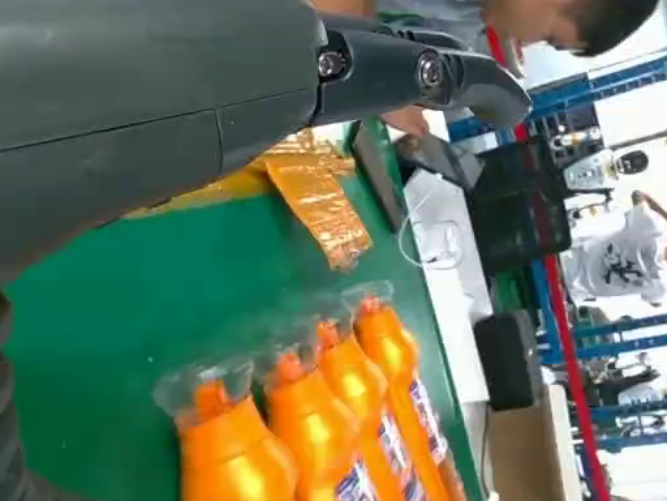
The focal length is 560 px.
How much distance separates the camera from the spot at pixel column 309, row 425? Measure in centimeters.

I'd say 42.3 cm.

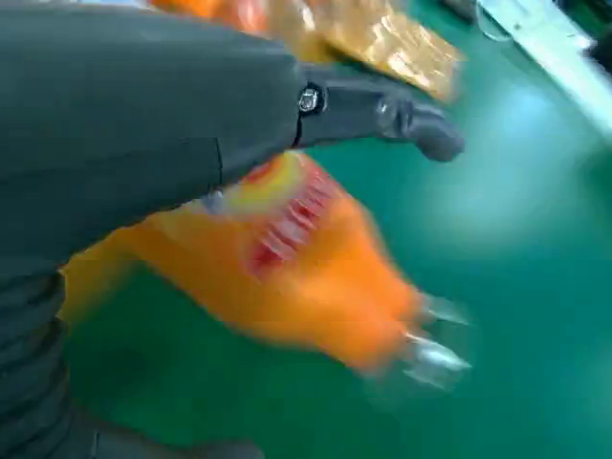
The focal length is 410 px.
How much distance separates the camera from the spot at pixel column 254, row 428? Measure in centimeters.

I'd say 16.5 cm.

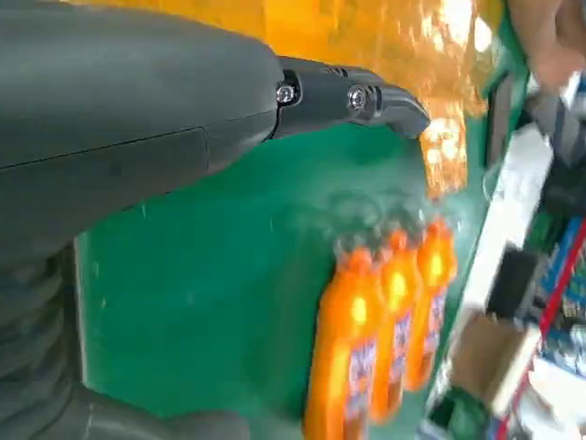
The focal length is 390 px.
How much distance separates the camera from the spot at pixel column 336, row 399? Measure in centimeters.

I'd say 42.0 cm.

